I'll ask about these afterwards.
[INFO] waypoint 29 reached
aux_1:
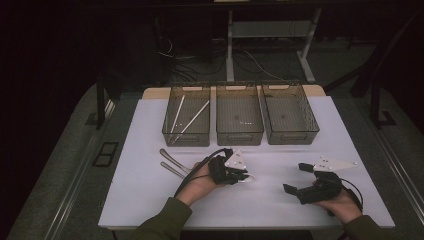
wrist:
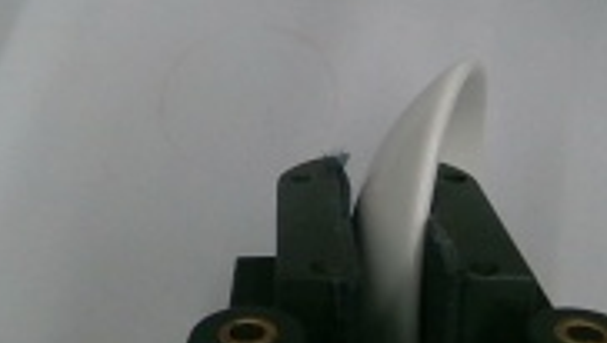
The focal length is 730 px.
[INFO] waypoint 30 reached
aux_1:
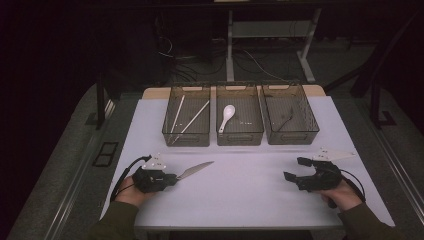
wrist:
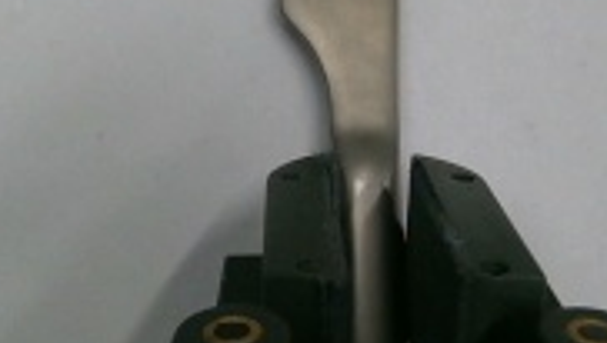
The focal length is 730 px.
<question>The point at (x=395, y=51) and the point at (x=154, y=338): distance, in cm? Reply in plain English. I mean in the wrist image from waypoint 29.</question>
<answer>Around 8.0 cm, point to point.</answer>
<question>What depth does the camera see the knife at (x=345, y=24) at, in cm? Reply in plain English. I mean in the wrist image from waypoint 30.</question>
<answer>Somewhere near 12.4 cm.</answer>
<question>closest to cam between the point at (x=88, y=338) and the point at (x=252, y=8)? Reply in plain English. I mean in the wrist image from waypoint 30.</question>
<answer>Should be the point at (x=88, y=338).</answer>
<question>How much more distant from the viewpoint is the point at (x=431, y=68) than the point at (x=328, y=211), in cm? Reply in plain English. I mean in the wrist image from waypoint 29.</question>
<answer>The gap is 7.1 cm.</answer>
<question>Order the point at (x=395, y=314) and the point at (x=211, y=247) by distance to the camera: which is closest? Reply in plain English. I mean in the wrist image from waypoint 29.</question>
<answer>That would be the point at (x=395, y=314).</answer>
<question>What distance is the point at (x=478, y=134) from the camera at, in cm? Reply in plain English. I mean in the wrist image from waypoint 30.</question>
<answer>Approximately 12.5 cm.</answer>
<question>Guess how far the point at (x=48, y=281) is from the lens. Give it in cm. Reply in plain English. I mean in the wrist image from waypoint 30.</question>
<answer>That's 11.2 cm.</answer>
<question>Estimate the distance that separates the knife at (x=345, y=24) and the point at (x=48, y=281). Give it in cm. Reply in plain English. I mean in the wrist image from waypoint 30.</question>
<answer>My estimate is 6.4 cm.</answer>
